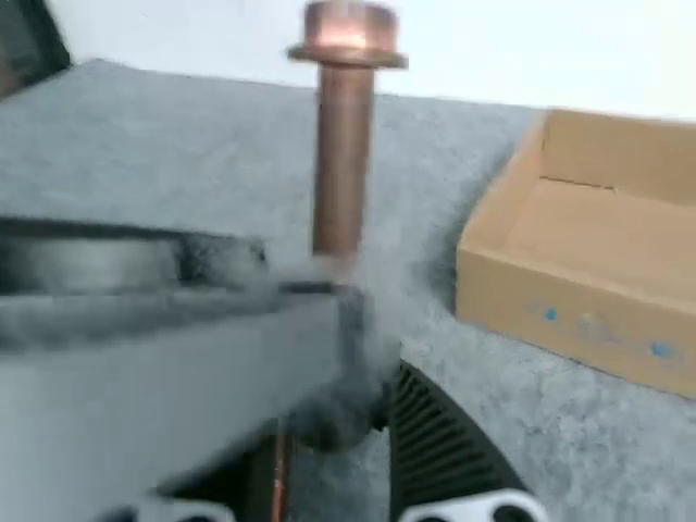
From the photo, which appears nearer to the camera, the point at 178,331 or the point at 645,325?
the point at 178,331

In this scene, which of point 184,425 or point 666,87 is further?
point 666,87

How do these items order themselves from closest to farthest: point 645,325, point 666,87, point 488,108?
1. point 645,325
2. point 666,87
3. point 488,108

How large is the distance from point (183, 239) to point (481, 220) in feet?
0.572

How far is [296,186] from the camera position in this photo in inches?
14.70

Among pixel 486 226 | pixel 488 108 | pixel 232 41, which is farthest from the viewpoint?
pixel 232 41

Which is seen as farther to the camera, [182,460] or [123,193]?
[123,193]

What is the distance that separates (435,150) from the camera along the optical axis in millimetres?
394

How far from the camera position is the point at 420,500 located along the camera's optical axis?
0.078 metres

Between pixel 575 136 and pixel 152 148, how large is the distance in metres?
0.354

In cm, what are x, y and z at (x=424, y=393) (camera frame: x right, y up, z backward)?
(1.3, -2.7, -10.2)

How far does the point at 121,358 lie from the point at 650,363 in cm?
21.3

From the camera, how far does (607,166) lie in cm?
31.7

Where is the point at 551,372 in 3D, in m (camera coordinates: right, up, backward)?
(0.087, -0.051, -0.225)

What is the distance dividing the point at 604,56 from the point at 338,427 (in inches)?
15.56

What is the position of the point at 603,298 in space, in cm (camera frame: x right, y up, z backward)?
(9.7, -1.5, -19.7)

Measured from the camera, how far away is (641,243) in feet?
0.931

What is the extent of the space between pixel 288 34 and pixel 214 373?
499mm

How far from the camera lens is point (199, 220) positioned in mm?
351

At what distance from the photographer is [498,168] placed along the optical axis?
36.4 cm

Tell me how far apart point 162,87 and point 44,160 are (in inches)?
6.82

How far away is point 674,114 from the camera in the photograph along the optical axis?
0.392 meters

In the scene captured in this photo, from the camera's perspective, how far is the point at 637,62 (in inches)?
14.97
